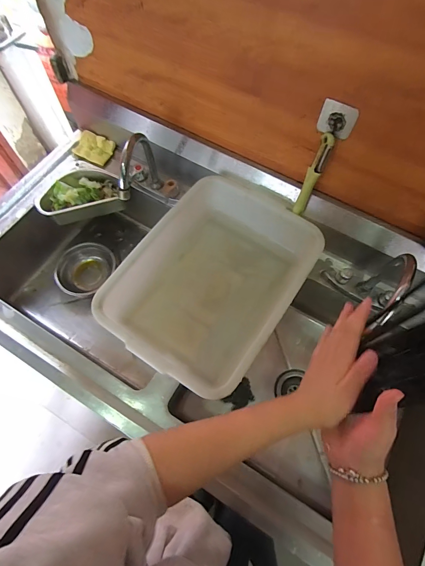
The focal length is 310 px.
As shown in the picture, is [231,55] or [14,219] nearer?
[231,55]

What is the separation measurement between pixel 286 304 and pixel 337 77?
0.36 m

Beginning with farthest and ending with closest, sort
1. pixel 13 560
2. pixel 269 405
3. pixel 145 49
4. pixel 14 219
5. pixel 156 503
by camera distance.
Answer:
1. pixel 14 219
2. pixel 145 49
3. pixel 269 405
4. pixel 156 503
5. pixel 13 560

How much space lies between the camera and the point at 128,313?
62.0 centimetres

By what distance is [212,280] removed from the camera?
0.69 meters

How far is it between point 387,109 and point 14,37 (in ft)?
5.15

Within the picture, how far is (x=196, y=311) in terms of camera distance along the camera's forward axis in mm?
664

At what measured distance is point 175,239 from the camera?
26.12 inches

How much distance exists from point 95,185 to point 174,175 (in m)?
0.21

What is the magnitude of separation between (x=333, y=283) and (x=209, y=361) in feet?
1.06

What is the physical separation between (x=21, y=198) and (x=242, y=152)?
54.3cm

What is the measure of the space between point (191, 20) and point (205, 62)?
0.06m

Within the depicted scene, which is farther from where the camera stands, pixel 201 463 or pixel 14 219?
pixel 14 219

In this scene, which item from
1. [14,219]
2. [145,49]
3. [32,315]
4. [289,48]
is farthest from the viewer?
[32,315]

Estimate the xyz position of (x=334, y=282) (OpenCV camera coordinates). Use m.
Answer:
(0.269, -0.002, 0.684)

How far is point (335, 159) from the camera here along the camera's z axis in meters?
0.56

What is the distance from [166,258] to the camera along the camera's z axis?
0.66 m

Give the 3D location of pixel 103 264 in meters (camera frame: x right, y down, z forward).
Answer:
(-0.307, -0.052, 0.879)

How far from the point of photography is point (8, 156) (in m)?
1.49

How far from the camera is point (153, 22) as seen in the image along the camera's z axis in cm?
53.1

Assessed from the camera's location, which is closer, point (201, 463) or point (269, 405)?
point (201, 463)

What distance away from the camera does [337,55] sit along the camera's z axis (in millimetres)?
440

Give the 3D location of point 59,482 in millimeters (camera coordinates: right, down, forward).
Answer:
(-123, 160, 249)
